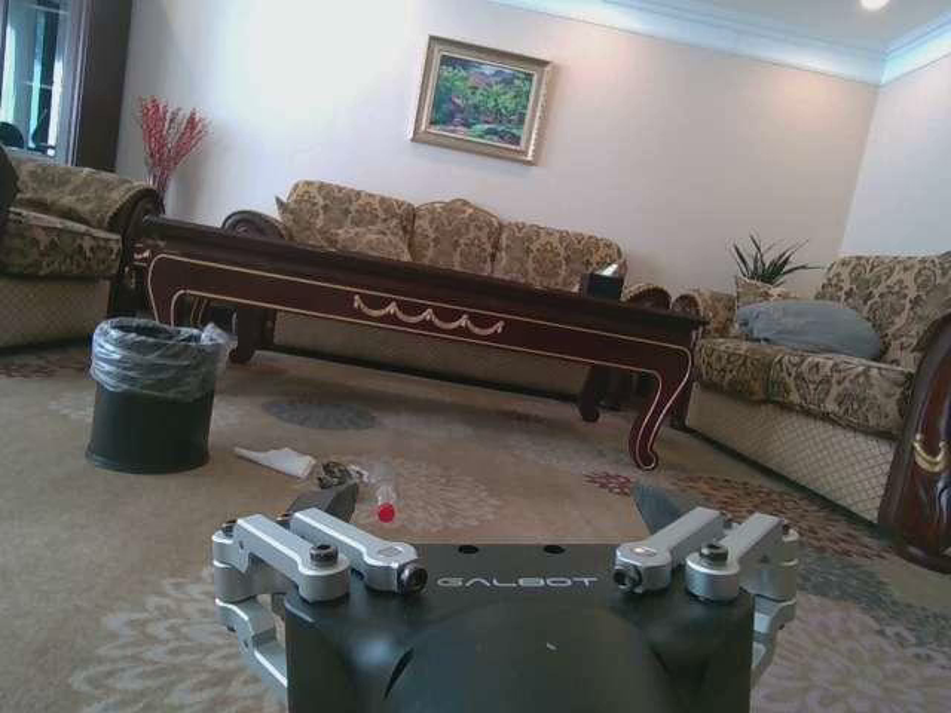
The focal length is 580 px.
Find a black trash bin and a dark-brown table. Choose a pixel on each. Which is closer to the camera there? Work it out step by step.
Black trash bin: pixel (150, 395), depth ≈ 108.4 cm
Dark-brown table: pixel (418, 305), depth ≈ 174.5 cm
Compare the depths: 108.4 < 174.5
Closer to the camera: black trash bin
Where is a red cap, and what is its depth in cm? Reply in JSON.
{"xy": [387, 514], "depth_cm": 104.5}
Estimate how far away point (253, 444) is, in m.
1.401
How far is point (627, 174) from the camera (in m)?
3.776
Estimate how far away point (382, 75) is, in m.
3.629
